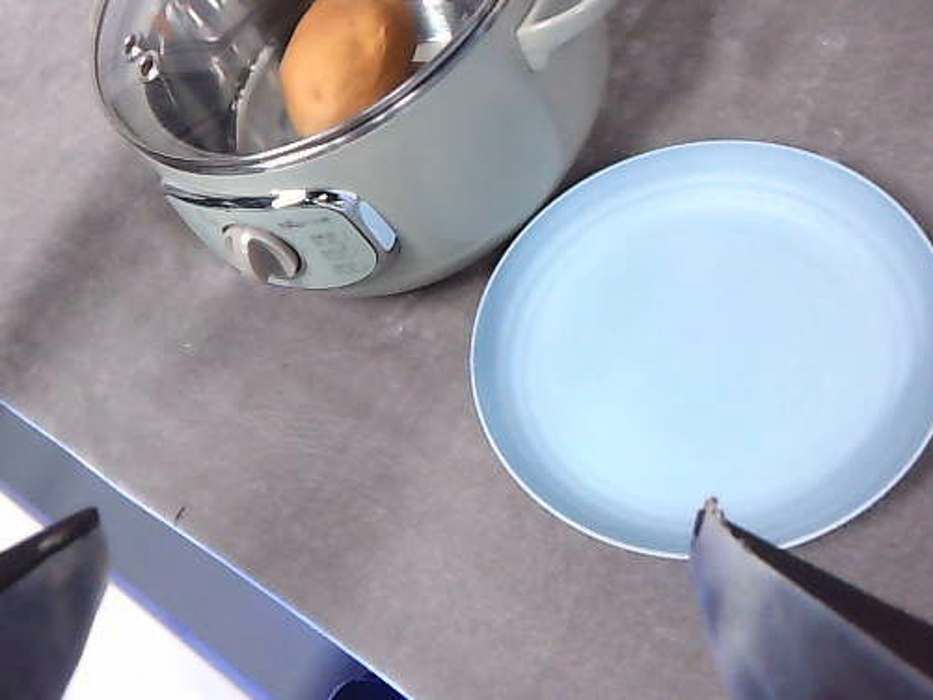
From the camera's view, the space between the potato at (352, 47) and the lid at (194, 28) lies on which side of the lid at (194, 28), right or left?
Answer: right
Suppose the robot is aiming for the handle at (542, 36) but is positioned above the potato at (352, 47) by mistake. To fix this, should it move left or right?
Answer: right
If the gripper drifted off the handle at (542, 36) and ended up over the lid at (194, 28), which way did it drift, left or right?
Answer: left
